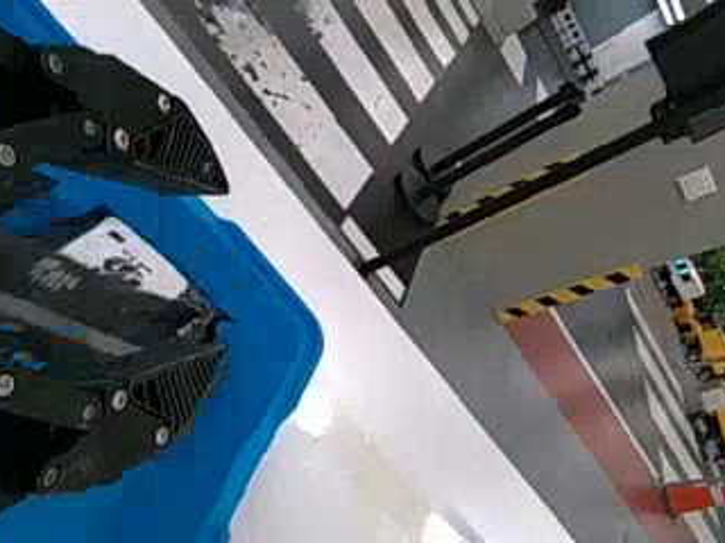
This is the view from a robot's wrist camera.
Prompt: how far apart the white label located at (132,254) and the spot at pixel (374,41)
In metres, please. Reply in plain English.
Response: That's roughly 2.970 metres.

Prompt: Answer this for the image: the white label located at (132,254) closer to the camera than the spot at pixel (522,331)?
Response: yes

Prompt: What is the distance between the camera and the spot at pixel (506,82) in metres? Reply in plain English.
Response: It's roughly 5.685 metres from the lens.

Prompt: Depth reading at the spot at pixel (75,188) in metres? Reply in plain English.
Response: Around 0.329 metres.

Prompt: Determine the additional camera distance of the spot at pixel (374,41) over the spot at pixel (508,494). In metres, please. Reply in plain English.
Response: 2.281 metres more distance.

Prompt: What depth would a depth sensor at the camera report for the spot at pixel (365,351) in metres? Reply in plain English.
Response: The depth is 0.538 metres.

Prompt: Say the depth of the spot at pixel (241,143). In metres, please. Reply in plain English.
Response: Depth: 0.506 metres.

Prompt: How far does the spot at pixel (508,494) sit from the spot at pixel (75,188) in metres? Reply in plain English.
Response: About 0.622 metres apart.

